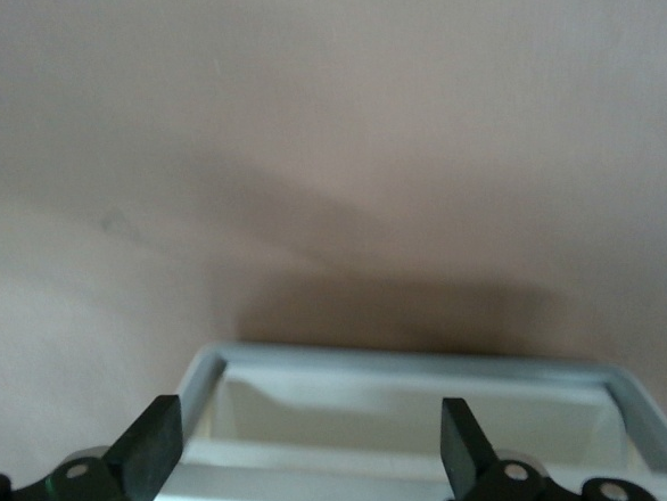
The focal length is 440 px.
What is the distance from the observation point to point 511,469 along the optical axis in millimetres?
104

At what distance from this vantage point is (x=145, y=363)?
33.7 centimetres

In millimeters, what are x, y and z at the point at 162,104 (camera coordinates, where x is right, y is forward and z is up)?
(-95, 245, 81)

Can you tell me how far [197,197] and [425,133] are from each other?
13.8 centimetres

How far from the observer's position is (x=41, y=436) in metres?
0.40

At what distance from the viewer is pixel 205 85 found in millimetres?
237

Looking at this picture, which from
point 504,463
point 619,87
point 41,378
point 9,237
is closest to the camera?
point 504,463

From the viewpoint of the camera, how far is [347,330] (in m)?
0.30

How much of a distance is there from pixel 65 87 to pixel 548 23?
254 millimetres

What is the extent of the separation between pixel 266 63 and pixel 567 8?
0.473ft

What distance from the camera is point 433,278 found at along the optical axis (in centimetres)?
27.0

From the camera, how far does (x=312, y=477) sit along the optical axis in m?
0.20

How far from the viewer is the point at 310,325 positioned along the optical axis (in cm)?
29.9

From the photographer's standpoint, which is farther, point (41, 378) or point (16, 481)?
point (16, 481)

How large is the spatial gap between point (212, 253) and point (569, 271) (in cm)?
21.9

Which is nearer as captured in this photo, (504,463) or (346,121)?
(504,463)

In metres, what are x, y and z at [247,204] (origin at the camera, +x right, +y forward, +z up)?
(-0.051, 0.265, 0.028)

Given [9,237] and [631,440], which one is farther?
[9,237]

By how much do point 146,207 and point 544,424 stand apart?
284 mm

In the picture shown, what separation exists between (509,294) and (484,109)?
0.11 m

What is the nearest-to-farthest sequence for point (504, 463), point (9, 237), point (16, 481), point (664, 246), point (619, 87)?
point (504, 463), point (619, 87), point (664, 246), point (9, 237), point (16, 481)

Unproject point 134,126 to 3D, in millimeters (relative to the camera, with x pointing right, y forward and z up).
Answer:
(-114, 253, 71)

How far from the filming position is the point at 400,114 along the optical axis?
230 mm
